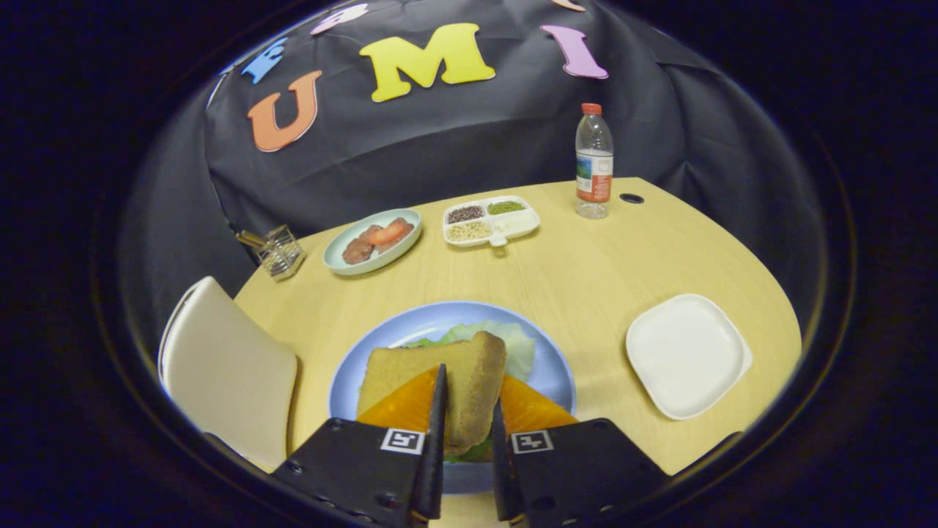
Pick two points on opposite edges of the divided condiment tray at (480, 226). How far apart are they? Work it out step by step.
True span ≈ 16.0 cm
Edges: (442, 230), (537, 214)
Apparent span = √((537 − 442)² + (230 − 214)²) = 96 px
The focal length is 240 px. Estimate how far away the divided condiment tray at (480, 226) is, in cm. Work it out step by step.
Distance = focal length × true span ÷ apparent span = 240 × 16.0 ÷ 96 = 40.0 cm
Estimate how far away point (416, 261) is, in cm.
35.2
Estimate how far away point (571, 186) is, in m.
0.496
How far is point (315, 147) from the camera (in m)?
0.488
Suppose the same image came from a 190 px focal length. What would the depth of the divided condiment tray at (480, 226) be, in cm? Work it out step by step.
Distance = focal length × true span ÷ apparent span = 190 × 16.0 ÷ 96 = 31.7 cm
